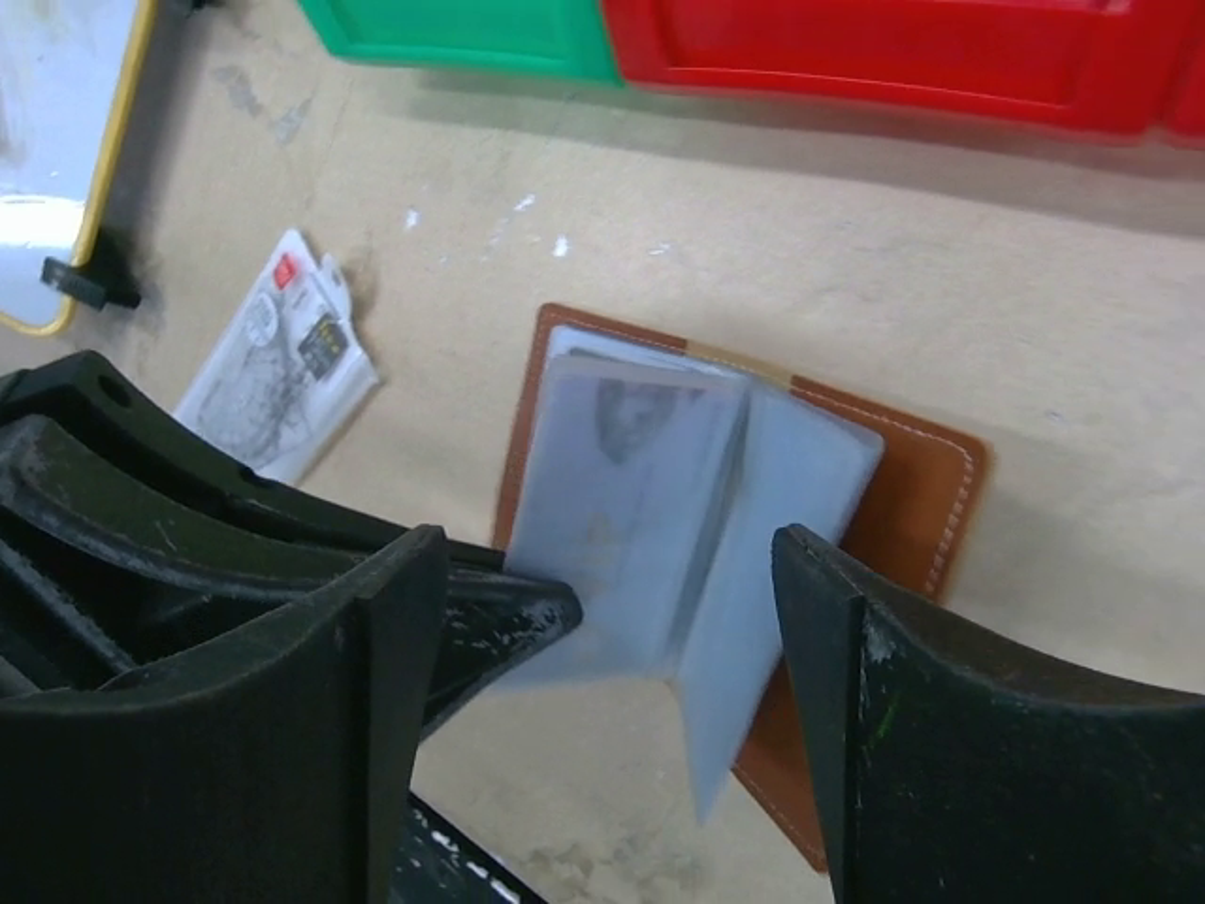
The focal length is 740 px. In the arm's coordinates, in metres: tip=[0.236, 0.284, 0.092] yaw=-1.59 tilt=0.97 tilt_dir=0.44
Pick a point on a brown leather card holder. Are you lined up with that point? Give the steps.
Brown leather card holder: pixel (906, 532)
Going straight down, the gripper lands at: (735, 508)
Offset right in the picture ≈ 0.041 m
Offset up in the picture ≈ -0.005 m
Picture right, in the arm's axes = (cos(yaw), sin(yaw)) = (cos(-1.59), sin(-1.59)) = (-0.019, -1.000)
Picture up, in the arm's axes = (-sin(yaw), cos(yaw)) = (1.000, -0.019)
Move = offset right · picture right + offset up · picture up = 0.041 · (-0.019, -1.000) + (-0.005) · (1.000, -0.019) = (-0.006, -0.041) m
Target = tip + move = (0.236, 0.284) + (-0.006, -0.041) = (0.230, 0.243) m
Length of the move = √((-0.006)² + (-0.041)²) = 0.041 m
Lined up (within 0.02 m)? 0.041 ≥ 0.02, so no
